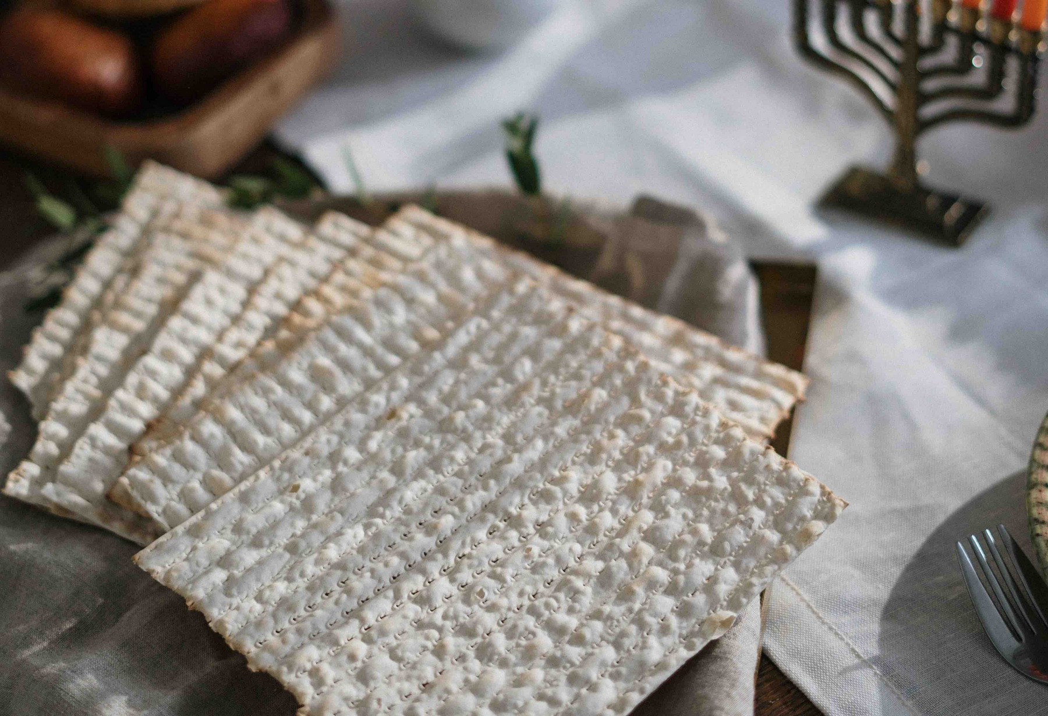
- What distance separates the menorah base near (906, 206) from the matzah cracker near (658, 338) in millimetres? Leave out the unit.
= 195
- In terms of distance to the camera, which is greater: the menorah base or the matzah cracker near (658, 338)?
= menorah base
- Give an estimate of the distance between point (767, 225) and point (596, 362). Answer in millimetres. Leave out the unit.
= 202
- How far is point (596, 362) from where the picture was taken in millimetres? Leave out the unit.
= 557
